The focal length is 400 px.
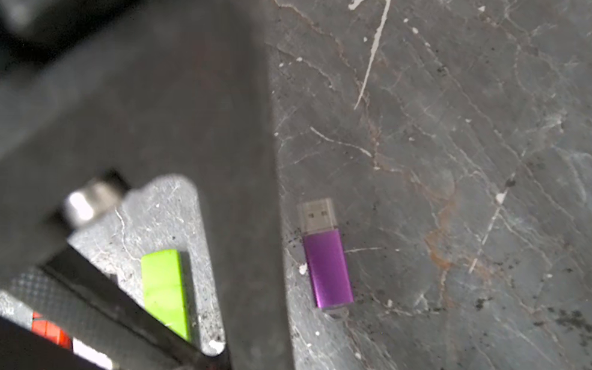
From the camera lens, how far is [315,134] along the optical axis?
211 millimetres

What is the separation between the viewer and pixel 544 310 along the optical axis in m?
0.185

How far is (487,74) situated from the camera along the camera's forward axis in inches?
8.65

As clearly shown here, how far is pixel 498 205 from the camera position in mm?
199

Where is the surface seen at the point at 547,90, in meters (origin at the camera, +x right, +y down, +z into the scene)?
(0.120, -0.041, 0.217)

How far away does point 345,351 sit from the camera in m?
0.179

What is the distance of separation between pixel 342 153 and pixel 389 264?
2.18 inches

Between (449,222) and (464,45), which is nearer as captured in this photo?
(449,222)

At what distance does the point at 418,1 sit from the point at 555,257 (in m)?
0.137

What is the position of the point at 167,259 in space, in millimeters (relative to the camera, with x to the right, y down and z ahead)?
(-62, 33, 185)

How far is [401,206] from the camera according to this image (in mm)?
199

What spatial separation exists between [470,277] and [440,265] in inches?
0.53

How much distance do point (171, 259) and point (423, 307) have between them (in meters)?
0.117

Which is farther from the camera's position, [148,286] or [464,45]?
[464,45]

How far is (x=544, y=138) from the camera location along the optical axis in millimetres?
209

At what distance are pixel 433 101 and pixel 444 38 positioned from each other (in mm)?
34

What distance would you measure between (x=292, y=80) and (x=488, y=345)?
5.87 inches

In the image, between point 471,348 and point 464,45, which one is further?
point 464,45

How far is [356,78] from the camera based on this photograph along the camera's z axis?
220 millimetres

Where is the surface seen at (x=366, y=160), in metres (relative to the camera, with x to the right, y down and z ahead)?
(0.033, -0.010, 0.206)

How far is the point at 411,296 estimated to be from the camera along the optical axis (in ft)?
0.612
